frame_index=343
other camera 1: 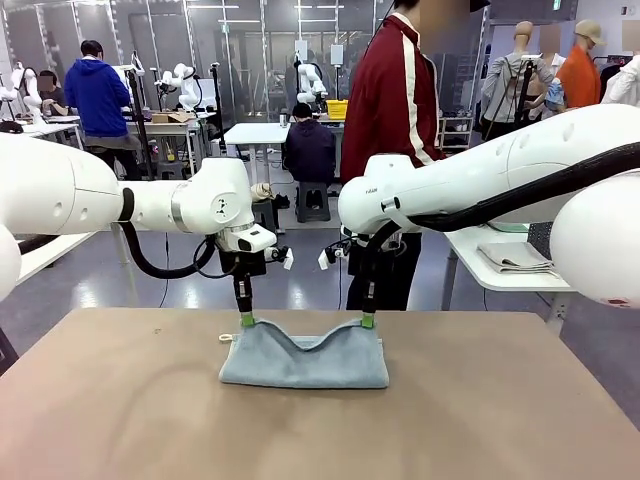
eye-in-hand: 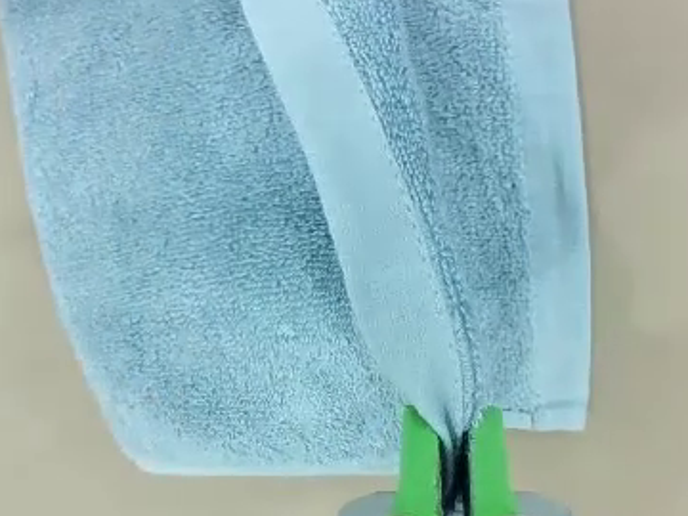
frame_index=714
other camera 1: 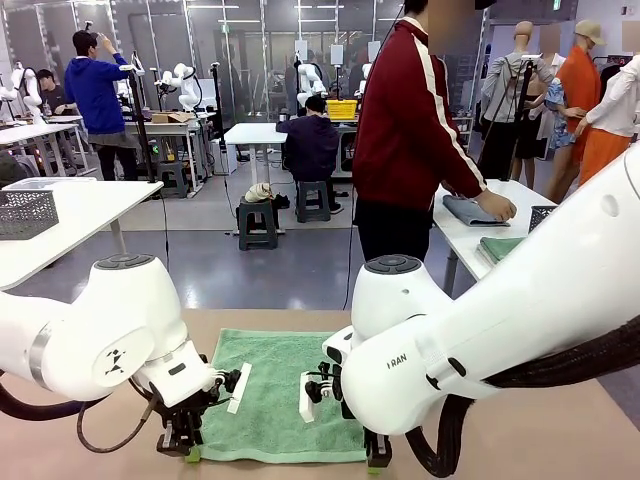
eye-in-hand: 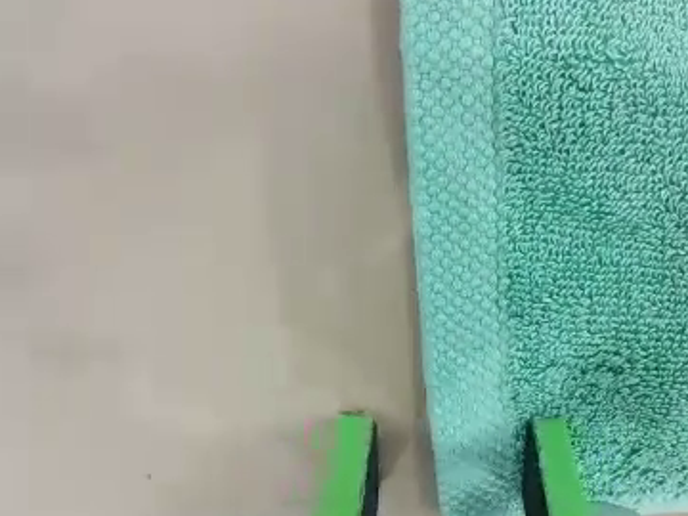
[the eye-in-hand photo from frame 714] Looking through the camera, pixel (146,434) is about 159 millimeters away.
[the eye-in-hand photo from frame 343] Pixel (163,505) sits 275 millimeters from the camera.
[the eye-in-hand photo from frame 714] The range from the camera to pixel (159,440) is 159 millimeters.
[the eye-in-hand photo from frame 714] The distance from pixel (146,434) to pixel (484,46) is 115 millimeters.
